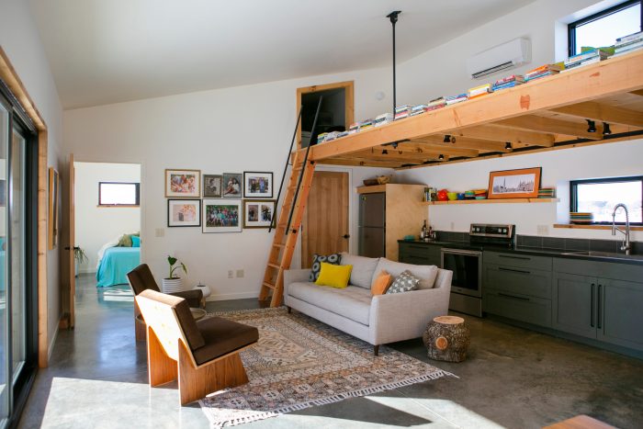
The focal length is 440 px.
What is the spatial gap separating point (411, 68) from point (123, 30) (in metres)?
4.81

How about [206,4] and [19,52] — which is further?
[206,4]

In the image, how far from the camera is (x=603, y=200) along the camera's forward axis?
15.5ft

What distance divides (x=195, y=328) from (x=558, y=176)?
4.30 metres

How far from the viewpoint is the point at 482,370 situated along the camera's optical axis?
3.65 metres

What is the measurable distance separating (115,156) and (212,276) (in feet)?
6.88

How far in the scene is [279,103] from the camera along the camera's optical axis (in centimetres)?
674

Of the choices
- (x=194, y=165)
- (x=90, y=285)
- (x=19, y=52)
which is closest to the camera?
(x=19, y=52)

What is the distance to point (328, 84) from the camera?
6977 mm

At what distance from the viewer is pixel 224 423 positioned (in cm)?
272

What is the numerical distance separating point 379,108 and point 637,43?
4.92m

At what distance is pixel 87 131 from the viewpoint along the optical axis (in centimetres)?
574

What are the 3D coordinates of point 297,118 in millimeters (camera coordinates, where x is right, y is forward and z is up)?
(-376, 6859, 1491)

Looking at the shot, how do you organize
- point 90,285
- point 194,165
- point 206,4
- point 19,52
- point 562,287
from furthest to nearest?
point 90,285, point 194,165, point 562,287, point 206,4, point 19,52

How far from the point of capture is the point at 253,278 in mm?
6645

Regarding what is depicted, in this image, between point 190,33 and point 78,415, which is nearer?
point 78,415

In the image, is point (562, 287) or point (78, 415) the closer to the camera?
point (78, 415)

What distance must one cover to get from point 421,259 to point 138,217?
20.7 ft

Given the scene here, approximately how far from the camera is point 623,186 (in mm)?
4559

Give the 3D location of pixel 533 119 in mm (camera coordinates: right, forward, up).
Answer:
(1811, 3795, 809)

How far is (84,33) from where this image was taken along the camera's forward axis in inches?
128

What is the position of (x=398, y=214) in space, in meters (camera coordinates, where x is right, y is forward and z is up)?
(1.18, 6.81, 0.00)

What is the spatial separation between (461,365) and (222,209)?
4000 millimetres
